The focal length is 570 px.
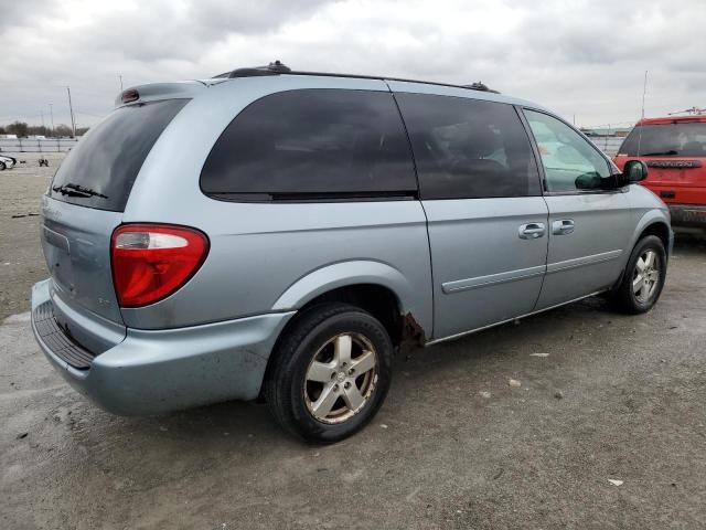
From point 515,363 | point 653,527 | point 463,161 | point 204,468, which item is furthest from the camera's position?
point 515,363

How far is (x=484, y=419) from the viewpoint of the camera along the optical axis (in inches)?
123

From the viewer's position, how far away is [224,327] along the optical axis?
2383mm

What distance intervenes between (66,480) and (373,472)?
1.40 meters

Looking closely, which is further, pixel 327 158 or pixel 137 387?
pixel 327 158

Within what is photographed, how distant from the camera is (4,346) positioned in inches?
166

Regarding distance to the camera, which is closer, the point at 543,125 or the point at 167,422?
the point at 167,422

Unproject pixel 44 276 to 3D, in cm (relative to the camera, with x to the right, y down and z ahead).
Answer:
(-332, 12, 614)

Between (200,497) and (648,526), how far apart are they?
6.07 ft

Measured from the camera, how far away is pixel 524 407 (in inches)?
128

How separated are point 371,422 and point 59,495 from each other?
4.96ft

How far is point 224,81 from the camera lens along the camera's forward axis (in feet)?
8.62

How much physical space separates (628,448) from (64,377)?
2.69 meters

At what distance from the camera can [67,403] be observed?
11.0 ft

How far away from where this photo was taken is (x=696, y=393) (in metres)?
3.41

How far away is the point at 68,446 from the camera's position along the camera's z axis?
290 centimetres

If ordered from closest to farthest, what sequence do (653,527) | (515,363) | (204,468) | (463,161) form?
(653,527) < (204,468) < (463,161) < (515,363)

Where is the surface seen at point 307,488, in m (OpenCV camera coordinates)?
(-0.20, 0.99, 2.54)

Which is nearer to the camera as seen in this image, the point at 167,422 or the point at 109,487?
the point at 109,487

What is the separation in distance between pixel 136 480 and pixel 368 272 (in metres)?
1.44

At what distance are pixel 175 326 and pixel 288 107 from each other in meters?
1.14

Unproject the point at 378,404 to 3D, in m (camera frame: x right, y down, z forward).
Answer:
(0.14, 0.74, 3.04)

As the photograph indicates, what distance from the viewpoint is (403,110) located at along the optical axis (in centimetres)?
311
